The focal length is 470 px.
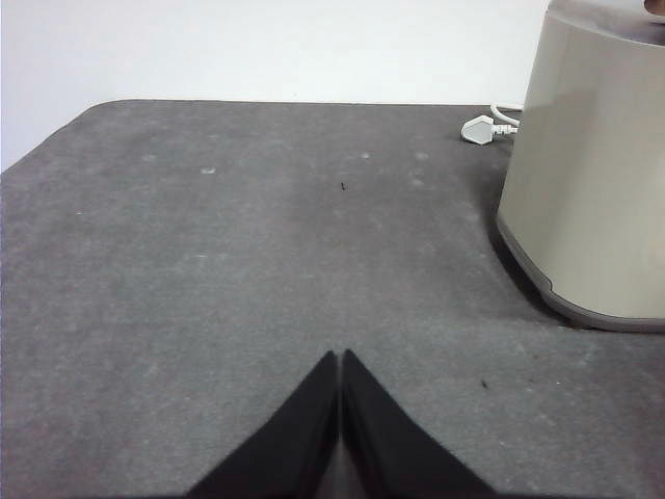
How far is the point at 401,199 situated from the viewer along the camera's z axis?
45.9cm

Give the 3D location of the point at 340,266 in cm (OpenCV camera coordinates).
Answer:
(0.0, 1.3, 36.2)

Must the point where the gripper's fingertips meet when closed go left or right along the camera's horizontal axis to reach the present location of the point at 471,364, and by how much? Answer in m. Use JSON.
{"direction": "right", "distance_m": 0.077}

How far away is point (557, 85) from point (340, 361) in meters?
0.246

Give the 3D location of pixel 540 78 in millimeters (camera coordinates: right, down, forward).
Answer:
(128, -110, 304)

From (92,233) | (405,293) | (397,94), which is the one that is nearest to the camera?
(405,293)

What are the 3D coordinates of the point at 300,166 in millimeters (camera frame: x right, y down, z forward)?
(-44, -91, 517)

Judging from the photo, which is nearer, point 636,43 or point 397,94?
point 636,43

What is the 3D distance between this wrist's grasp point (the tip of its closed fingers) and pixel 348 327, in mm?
183

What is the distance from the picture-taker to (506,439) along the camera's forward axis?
0.790 ft

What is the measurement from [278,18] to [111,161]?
30.6 centimetres

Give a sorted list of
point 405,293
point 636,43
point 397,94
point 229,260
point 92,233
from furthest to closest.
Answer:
point 397,94
point 92,233
point 229,260
point 405,293
point 636,43

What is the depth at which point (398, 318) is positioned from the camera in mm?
314

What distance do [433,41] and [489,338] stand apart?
1.689 ft

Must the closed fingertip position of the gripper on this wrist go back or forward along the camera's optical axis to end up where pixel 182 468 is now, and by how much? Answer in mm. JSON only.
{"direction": "forward", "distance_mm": 100}

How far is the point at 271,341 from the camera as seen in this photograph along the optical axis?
29.3 cm

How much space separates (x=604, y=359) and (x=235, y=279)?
0.814ft

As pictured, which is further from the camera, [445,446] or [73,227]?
[73,227]

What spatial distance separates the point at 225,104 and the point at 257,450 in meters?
0.682

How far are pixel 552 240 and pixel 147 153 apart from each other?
0.435m

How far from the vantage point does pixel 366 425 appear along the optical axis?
8.3cm

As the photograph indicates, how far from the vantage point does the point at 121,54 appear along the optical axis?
2.165 ft

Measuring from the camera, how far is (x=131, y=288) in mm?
333

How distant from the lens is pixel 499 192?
1.558ft

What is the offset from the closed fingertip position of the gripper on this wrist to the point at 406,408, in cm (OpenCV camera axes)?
(3.5, 5.5, 13.1)

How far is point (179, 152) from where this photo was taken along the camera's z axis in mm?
538
